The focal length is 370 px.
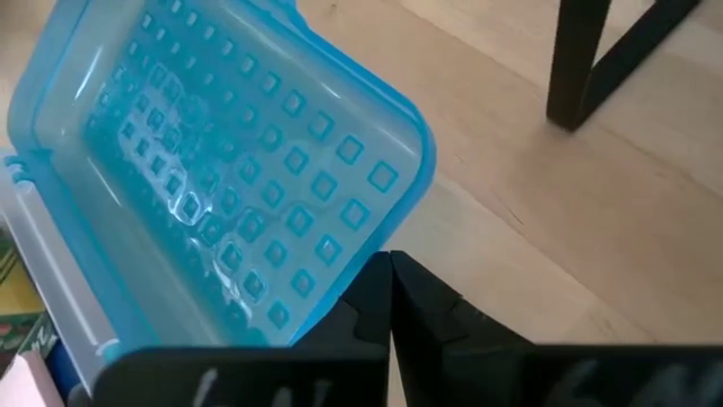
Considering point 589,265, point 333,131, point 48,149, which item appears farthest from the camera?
point 48,149

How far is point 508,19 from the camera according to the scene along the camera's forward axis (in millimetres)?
147

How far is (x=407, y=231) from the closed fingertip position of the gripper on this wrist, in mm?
34

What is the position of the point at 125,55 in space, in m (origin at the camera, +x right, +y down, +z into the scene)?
(-0.121, -0.078, 0.191)

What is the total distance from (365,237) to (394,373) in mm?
49

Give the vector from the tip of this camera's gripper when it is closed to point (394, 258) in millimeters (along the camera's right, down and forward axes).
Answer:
(-1, -5, -13)

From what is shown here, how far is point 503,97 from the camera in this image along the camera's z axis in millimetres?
141

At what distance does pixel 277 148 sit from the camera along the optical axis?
14.8cm

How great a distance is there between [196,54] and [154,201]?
0.233 ft

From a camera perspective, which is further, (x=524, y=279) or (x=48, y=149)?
(x=48, y=149)

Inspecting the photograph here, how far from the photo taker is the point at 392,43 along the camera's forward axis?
0.164 meters

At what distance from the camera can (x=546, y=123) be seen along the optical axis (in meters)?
0.133

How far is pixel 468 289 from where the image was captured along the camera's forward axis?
5.06 inches

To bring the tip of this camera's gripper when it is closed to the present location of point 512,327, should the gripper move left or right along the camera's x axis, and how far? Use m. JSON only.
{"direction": "right", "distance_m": 0.040}

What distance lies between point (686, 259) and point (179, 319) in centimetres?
17.7

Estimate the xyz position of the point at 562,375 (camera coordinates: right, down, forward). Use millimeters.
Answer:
(20, 17, 36)

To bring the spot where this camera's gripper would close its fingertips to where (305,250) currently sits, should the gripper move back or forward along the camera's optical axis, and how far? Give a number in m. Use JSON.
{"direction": "forward", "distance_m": 0.030}

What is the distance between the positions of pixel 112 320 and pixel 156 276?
2.4 cm

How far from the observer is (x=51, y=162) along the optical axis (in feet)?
0.623

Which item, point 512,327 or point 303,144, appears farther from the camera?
point 303,144

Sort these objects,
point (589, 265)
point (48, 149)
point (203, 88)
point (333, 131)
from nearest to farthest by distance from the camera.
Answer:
point (589, 265), point (333, 131), point (203, 88), point (48, 149)

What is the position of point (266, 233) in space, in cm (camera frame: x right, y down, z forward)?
(-3.6, 1.1, 14.6)

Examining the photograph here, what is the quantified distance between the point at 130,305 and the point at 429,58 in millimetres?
159

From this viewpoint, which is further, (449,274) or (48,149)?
(48,149)

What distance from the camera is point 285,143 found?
147 millimetres

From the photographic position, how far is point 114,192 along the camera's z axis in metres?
0.181
